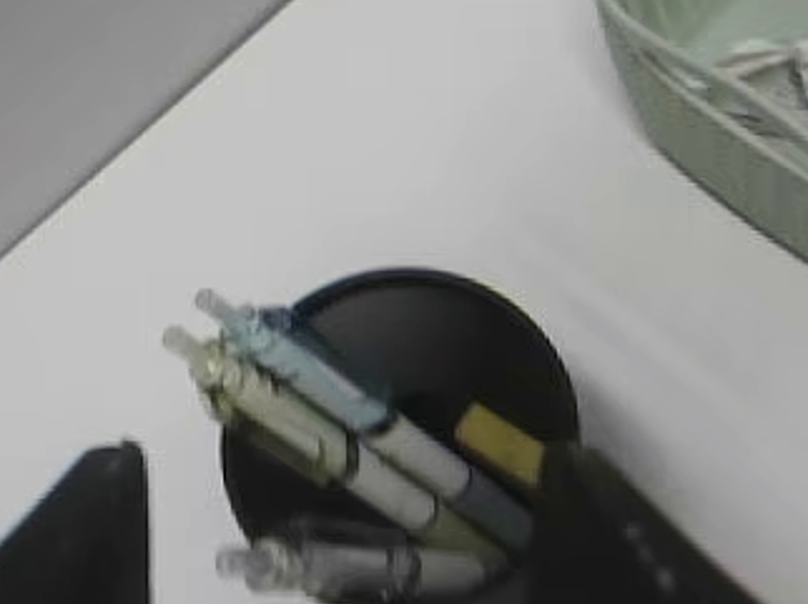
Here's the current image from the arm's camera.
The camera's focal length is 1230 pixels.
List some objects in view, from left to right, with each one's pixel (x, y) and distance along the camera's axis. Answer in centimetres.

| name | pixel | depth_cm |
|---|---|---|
| blue marker | [272, 339] | 28.4 |
| gray marker | [314, 567] | 26.7 |
| yellow object | [480, 429] | 32.4 |

